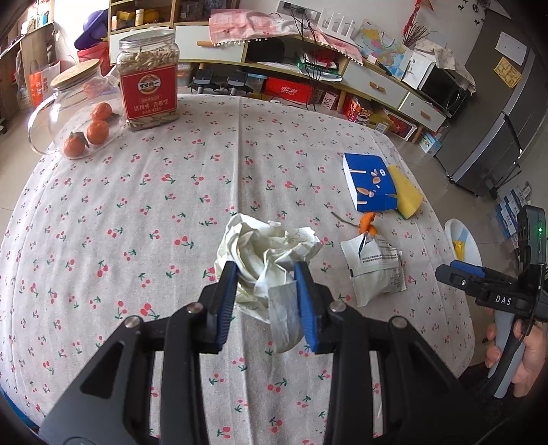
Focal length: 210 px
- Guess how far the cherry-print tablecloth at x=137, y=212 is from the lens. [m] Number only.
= 0.196
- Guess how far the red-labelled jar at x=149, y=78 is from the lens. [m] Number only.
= 0.208
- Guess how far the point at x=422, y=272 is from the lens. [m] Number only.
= 0.239
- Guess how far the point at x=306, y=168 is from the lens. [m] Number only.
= 0.296
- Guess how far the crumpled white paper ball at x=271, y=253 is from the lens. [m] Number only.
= 0.114
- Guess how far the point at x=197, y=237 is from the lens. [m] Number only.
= 0.198
